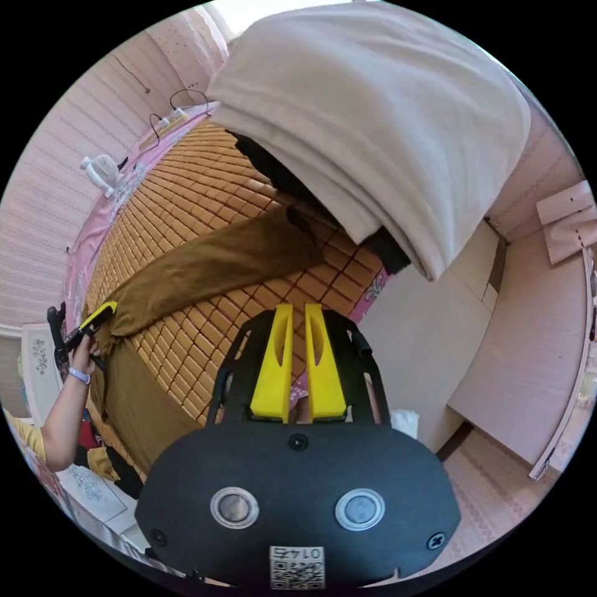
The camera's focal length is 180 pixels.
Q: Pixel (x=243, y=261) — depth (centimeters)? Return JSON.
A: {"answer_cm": 23.5}
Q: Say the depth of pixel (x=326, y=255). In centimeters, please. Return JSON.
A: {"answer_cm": 22.4}
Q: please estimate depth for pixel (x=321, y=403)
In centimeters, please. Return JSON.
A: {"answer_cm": 5.9}
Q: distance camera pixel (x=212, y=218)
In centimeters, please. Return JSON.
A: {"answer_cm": 25.9}
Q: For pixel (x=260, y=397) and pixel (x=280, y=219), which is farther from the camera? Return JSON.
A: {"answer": "pixel (x=280, y=219)"}
